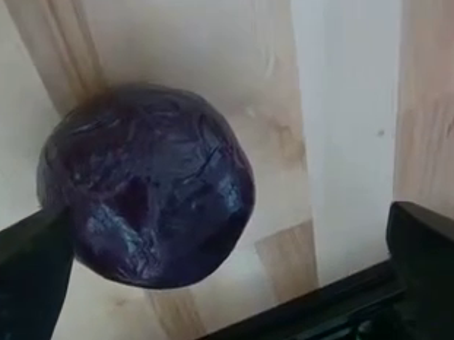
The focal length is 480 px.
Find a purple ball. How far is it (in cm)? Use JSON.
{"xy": [146, 183], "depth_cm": 12.6}
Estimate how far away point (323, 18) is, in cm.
16.9
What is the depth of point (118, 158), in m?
0.126
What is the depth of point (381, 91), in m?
0.196
